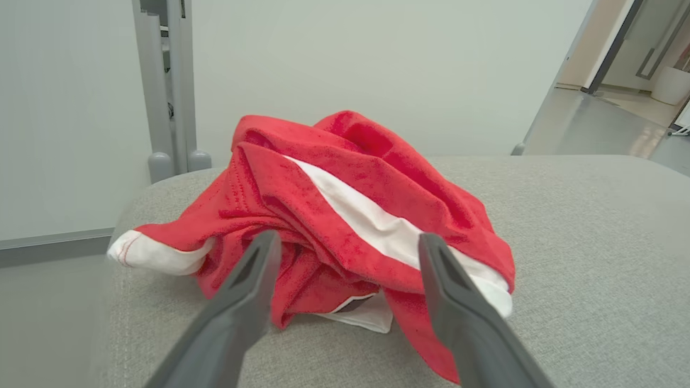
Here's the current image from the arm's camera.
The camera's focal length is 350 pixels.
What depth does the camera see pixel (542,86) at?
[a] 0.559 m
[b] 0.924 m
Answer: b
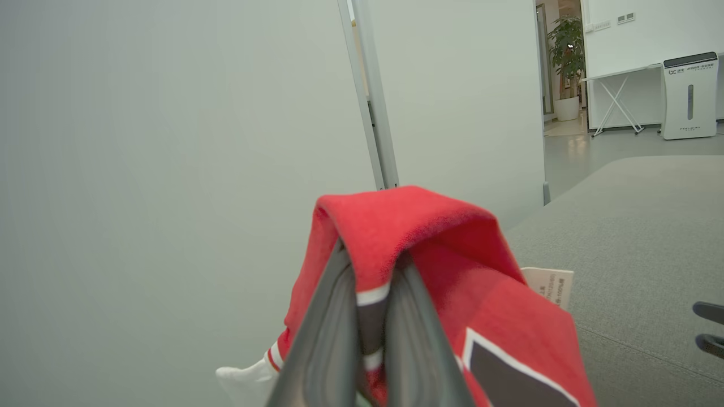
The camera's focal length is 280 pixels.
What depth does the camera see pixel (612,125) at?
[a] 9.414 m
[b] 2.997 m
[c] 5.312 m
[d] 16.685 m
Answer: b
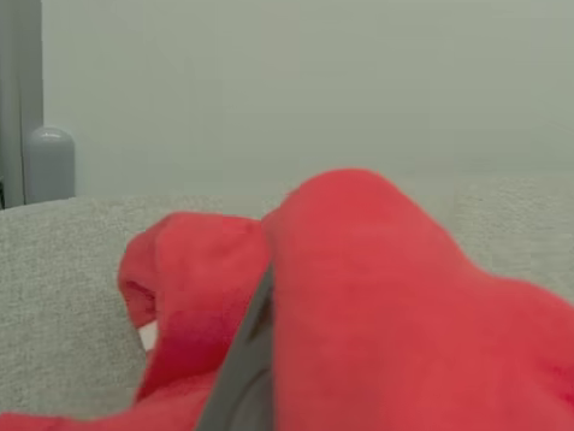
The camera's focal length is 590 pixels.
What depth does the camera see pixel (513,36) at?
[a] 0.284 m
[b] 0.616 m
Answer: b
